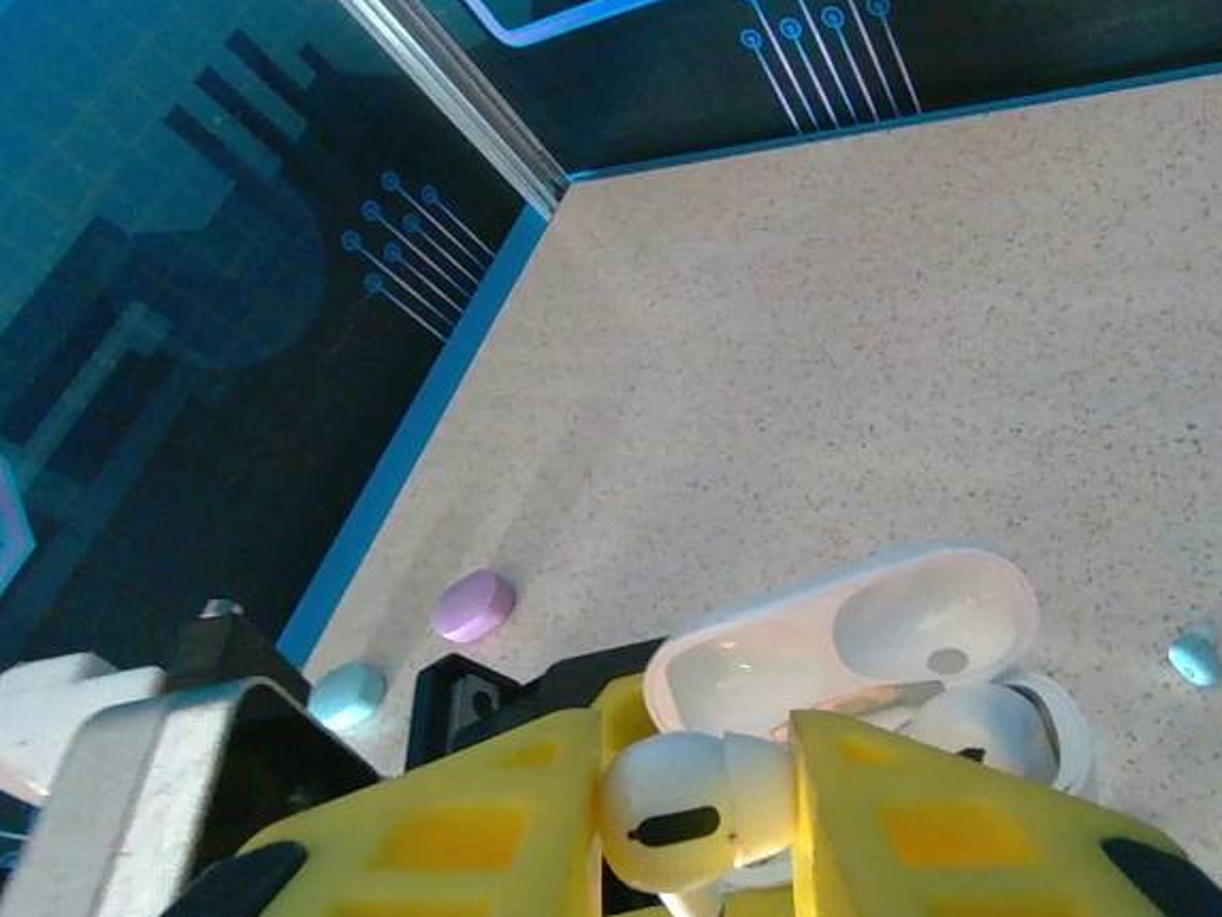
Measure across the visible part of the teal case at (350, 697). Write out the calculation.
Physical size: about 4.7 cm
Edge pixels: (332, 670), (366, 721)
Size in pixels = sqrt((366 - 332)^2 + (721 - 670)^2) = 61 px
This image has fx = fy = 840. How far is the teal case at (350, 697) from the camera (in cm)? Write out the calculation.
Depth = focal length * physical size / size in pixels = 840 * 4.7 / 61 = 64.7 cm
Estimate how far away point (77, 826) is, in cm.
9.0
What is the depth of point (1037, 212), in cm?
53.0
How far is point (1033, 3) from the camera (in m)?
0.548
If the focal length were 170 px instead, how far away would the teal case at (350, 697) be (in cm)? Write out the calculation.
Depth = focal length * physical size / size in pixels = 170 * 4.7 / 61 = 13.1 cm
